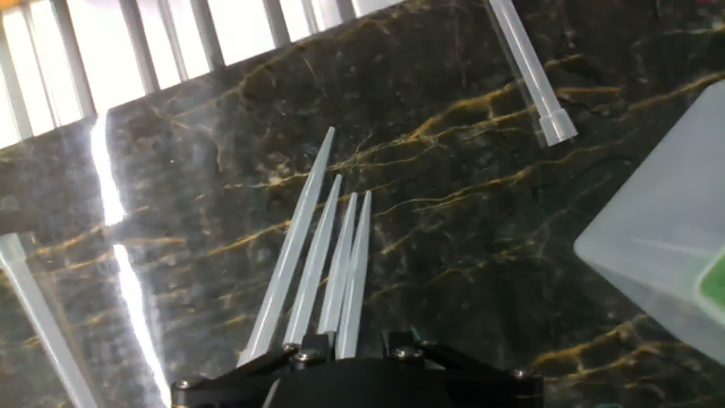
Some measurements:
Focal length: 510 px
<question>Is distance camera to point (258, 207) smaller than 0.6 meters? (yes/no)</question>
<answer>Yes.</answer>
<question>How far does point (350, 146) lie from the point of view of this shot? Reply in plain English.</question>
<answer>The depth is 0.29 meters.</answer>
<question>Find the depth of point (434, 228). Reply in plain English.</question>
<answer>About 0.29 meters.</answer>
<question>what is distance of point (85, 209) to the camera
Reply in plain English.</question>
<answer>Depth: 0.30 meters.</answer>
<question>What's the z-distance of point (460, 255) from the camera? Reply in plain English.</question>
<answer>Point (460, 255) sits about 0.29 meters away.</answer>
